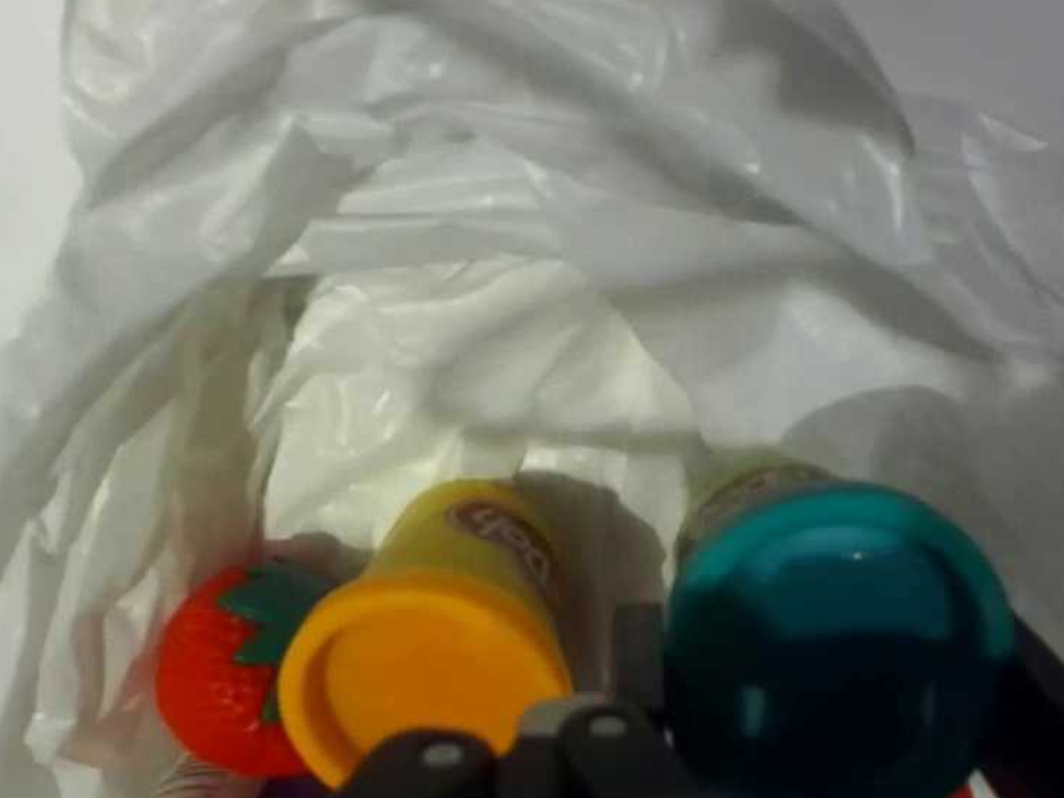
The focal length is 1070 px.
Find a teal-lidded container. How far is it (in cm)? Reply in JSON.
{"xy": [841, 616], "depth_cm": 14.9}
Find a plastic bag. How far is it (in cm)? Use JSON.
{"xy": [561, 236], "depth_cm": 17.5}
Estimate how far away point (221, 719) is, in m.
0.210
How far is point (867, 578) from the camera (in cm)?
14.8
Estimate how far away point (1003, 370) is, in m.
0.164
